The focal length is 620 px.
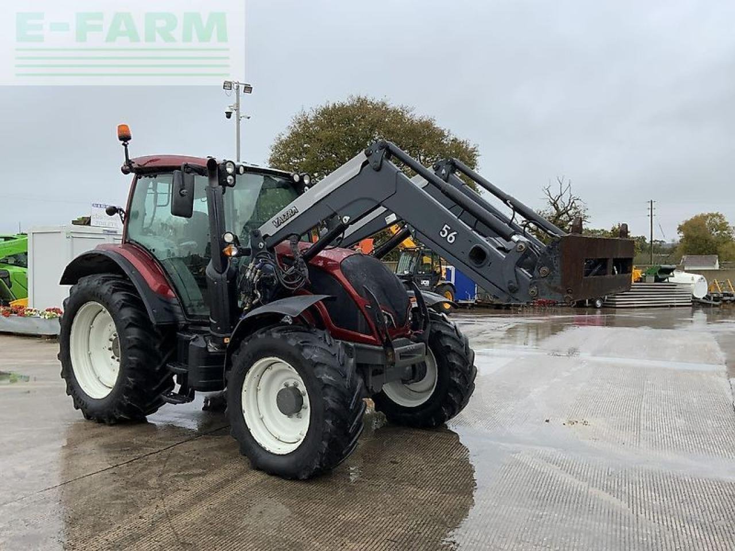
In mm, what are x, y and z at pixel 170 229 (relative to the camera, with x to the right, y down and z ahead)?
(-1707, -395, 5406)

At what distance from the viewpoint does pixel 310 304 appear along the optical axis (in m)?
4.25

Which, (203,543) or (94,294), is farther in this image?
(94,294)

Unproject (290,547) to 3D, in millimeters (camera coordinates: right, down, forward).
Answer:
(-402, 1425, 3275)

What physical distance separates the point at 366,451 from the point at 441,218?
6.33ft

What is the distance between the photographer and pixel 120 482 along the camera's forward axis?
4.11 meters

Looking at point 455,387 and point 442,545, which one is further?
point 455,387

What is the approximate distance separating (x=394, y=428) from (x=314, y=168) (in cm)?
2392

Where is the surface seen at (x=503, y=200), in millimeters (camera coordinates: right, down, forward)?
(1200, -668, 5523)

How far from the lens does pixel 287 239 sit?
16.2ft

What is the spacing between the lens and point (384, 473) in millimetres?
4410

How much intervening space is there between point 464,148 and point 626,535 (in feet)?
94.8

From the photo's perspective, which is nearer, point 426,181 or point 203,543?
point 203,543

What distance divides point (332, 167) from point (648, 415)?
2349 centimetres

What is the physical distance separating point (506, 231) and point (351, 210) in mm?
1147

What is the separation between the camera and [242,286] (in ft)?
16.0

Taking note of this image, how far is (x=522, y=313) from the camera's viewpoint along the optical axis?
20297 millimetres

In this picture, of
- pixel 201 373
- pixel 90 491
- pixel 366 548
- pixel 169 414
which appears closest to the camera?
pixel 366 548

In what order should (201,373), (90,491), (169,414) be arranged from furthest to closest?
(169,414) → (201,373) → (90,491)

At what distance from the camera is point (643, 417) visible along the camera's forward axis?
611 centimetres

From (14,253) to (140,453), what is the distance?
13.9 m

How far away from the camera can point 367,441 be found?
5148mm

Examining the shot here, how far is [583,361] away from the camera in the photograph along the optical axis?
9367 mm
